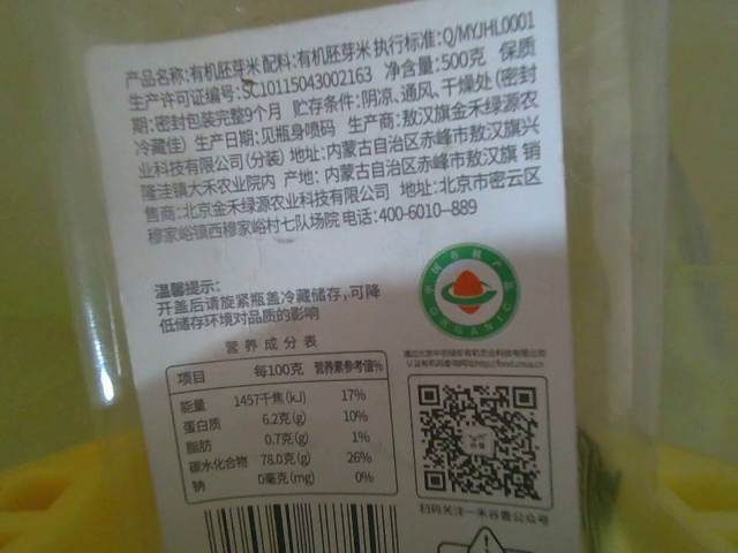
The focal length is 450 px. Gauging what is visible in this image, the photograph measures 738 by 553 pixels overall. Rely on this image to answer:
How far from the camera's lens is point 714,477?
2.51 inches

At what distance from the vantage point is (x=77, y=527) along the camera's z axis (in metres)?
0.060

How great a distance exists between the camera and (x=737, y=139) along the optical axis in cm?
11.0

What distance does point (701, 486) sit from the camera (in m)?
0.063

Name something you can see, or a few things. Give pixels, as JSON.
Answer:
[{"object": "clear bottle", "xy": [334, 277]}]
